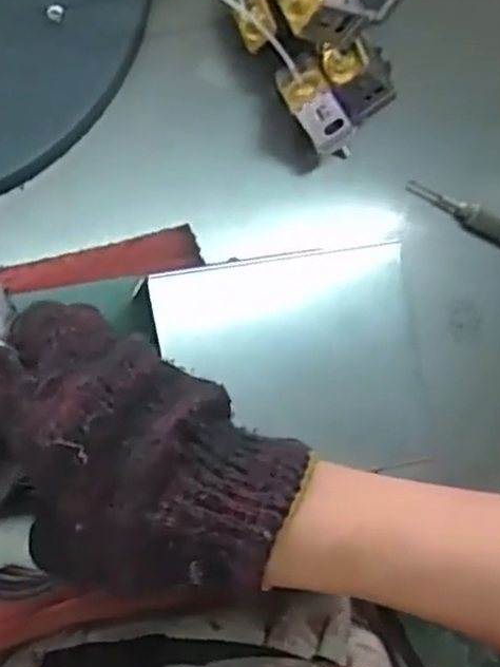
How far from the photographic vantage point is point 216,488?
29.5 cm

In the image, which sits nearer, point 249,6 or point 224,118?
point 249,6

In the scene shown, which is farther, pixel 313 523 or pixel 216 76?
pixel 216 76

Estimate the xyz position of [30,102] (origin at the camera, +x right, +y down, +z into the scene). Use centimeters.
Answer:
(-12.3, -12.8, 44.1)

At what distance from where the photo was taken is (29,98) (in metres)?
0.44

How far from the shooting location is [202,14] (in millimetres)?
474

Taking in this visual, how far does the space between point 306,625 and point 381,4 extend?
0.35 meters

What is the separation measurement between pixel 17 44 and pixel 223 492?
0.29m

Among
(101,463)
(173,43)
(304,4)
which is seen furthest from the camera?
(173,43)

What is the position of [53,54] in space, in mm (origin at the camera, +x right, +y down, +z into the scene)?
(-111, -156, 446)

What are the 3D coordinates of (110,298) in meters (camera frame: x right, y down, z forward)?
(-0.078, -0.020, 0.438)

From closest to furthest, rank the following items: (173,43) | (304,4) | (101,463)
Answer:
(101,463), (304,4), (173,43)

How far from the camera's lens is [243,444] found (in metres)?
0.31

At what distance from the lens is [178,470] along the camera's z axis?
0.972 ft

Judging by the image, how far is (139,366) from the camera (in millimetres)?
311

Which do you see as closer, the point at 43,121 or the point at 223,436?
the point at 223,436

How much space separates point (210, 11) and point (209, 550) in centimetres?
32.6

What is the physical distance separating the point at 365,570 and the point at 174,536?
7.6 centimetres

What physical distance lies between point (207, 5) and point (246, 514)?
317mm

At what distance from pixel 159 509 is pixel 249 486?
35 mm

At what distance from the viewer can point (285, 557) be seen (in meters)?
0.29

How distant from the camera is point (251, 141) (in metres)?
0.51

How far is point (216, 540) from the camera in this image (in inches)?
11.42
